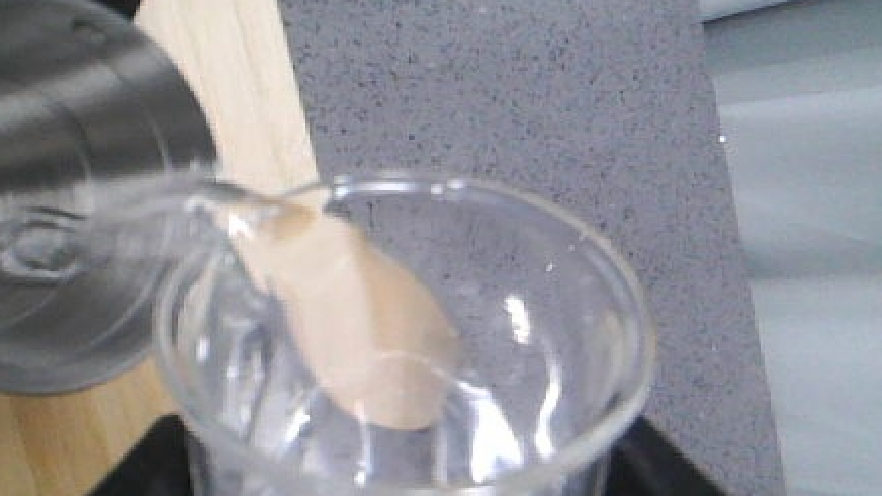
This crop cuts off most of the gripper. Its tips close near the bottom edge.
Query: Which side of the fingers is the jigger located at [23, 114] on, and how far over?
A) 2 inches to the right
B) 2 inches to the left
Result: B) 2 inches to the left
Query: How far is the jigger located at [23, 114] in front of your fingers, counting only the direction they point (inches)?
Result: 1 inch
